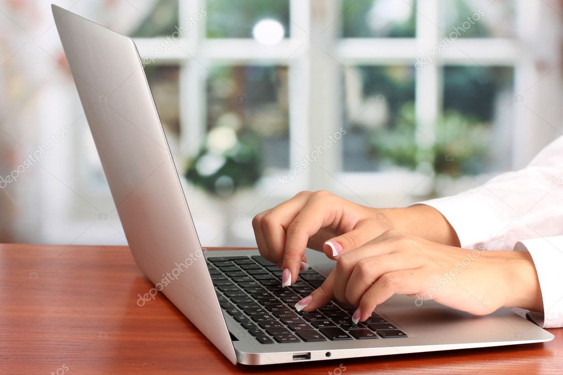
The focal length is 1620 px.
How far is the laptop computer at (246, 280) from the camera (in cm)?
110.3
